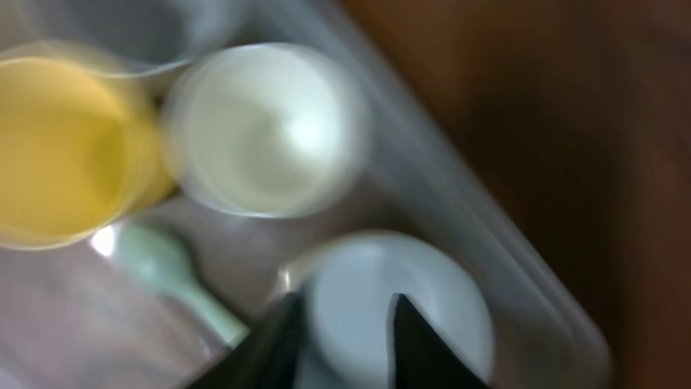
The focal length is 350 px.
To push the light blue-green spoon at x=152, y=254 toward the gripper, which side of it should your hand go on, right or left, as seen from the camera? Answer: left
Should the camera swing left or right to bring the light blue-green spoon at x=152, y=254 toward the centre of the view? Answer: left
